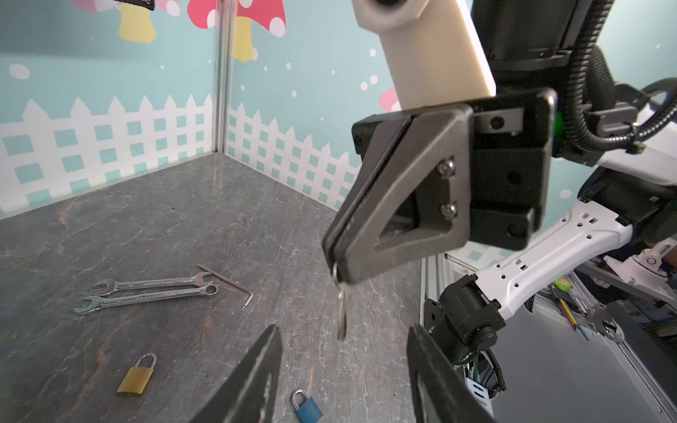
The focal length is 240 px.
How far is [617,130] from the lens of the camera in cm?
17.4

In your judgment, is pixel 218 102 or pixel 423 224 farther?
pixel 218 102

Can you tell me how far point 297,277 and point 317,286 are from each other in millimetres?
42

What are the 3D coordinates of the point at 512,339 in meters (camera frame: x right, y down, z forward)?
(0.373, 0.278, 0.519)

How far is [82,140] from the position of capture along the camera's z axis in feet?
1.545

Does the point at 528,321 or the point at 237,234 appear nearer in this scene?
the point at 237,234

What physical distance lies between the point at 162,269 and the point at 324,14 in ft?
2.006

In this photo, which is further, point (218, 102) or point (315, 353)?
point (218, 102)

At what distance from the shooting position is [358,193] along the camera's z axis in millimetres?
98

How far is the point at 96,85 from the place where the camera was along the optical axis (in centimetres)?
45.9

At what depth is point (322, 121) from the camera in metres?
0.669

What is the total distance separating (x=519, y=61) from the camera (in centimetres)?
14.3

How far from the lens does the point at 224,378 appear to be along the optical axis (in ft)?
1.009

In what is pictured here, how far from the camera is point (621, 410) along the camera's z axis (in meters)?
0.459

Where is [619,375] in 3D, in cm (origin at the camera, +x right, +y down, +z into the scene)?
(62.4, 36.2, 53.3)

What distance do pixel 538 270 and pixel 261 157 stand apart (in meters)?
0.745

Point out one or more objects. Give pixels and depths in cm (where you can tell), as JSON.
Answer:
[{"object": "hex key", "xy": [226, 280], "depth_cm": 41.4}, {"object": "small silver key", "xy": [341, 311]}, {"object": "brass padlock", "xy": [135, 377], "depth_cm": 27.3}]

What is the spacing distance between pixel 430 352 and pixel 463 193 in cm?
6.9
